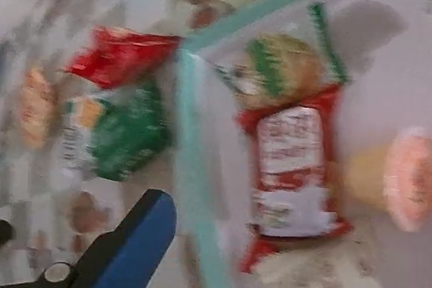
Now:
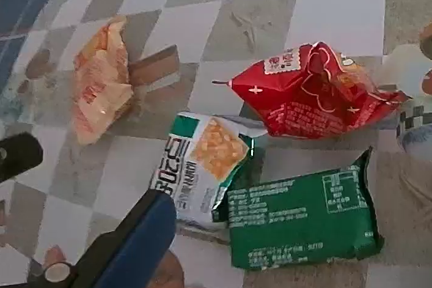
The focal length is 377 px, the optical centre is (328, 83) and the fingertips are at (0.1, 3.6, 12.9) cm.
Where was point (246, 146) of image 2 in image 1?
[102, 105]
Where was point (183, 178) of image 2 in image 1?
[76, 138]
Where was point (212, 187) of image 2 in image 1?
[87, 135]
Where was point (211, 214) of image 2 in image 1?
[91, 153]
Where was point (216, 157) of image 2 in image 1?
[87, 117]
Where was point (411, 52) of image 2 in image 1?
[182, 6]
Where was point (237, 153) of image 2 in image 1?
[98, 111]
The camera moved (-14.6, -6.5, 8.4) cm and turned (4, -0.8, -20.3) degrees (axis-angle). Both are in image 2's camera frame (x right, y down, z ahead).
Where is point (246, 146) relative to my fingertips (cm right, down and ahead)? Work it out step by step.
Match in image 1: (102, 105)
Lens distortion: too large to triangulate
Estimated depth ≈ 20.3 cm
Right of the camera = (x - centre x) × depth / focal length = (246 - 328) × 20.3 / 377 = -4.4 cm
Down from the camera = (y - centre y) × depth / focal length = (146 - 83) × 20.3 / 377 = 3.4 cm
Offset = (right, down, depth) - fingertips = (-4.4, 3.4, 20.3) - (0.1, 3.6, 12.9) = (-4.5, -0.2, 7.4) cm
Between the fingers? no
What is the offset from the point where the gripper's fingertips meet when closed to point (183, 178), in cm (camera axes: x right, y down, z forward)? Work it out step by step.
Match in image 1: (76, 138)
Lens distortion: too large to triangulate
Estimated depth ≈ 19.5 cm
Right of the camera ≈ -8.1 cm
Down from the camera ≈ 5.3 cm
Offset = (right, down, depth) - fingertips = (-8.1, 5.3, 19.5) - (0.1, 3.6, 12.9) = (-8.2, 1.7, 6.6) cm
Between the fingers? no
